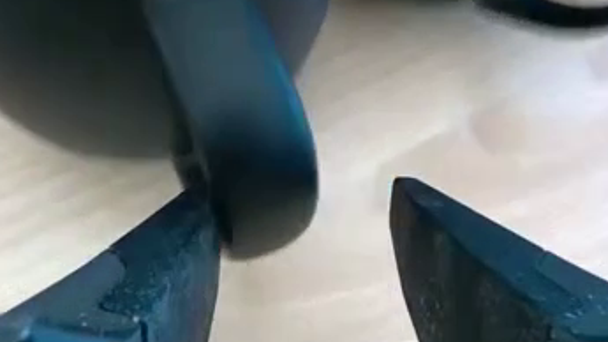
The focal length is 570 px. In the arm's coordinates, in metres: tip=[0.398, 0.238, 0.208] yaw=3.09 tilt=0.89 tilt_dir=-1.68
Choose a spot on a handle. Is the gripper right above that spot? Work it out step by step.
Handle: at (244, 152)
Spot straight below the gripper: (304, 199)
Error right in the image ≈ -0.013 m
Error up in the image ≈ 0.000 m
Image right, in the arm's axes = (cos(yaw), sin(yaw)) = (cos(3.09), sin(3.09)) = (-0.999, 0.052)
Image up, in the arm's axes = (-sin(yaw), cos(yaw)) = (-0.052, -0.999)
Move = error right × image right + error up × image up = -0.013 × (-0.999, 0.052) + 0.000 × (-0.052, -0.999) = (0.013, -0.001) m
Target = tip + move = (0.398, 0.238) + (0.013, -0.001) = (0.411, 0.237) m
Length of the move = √(0.013² + (-0.001)²) = 0.013 m
Lined up (within 0.02 m)? 0.013 < 0.02, so yes
